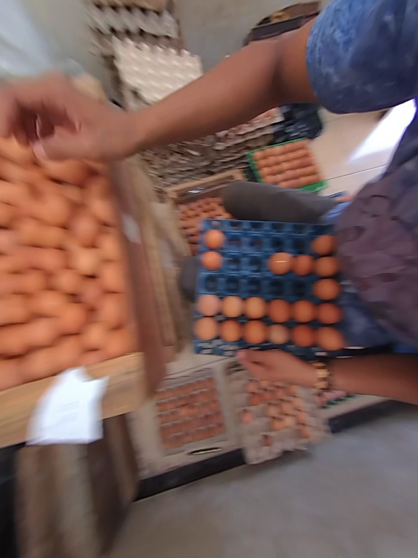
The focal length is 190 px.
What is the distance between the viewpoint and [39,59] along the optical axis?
26.81 inches

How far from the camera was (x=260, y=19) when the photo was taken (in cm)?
104.5

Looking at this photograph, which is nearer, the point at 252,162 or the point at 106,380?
the point at 106,380

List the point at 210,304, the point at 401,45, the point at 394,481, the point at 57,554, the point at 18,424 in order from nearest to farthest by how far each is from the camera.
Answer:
1. the point at 401,45
2. the point at 18,424
3. the point at 210,304
4. the point at 57,554
5. the point at 394,481

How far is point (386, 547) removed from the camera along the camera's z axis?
0.391m

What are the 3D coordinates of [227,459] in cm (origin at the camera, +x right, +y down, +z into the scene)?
(8.0, 77.1, 82.7)

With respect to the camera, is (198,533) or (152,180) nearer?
(198,533)

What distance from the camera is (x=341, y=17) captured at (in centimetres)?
18.9

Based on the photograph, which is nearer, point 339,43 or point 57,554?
point 339,43

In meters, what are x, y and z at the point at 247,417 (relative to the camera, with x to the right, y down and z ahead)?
(0.142, 0.512, 0.715)

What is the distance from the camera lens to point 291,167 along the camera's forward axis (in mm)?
876

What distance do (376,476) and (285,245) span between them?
73.5 cm

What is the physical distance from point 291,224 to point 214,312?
25.5 centimetres

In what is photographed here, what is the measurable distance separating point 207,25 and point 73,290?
150.1 cm

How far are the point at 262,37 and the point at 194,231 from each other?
1.039 m

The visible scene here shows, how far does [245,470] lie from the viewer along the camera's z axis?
736 mm

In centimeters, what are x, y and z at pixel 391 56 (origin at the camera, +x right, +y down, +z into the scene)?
(16.2, -19.8, 17.2)

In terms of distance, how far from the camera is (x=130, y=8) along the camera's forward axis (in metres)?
0.670

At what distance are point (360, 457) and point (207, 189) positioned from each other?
4.054ft

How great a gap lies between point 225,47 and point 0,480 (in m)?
1.944

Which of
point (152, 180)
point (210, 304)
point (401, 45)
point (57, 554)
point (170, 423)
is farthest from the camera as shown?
point (152, 180)

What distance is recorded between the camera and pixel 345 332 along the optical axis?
1.275 ft

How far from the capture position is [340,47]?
0.642 ft
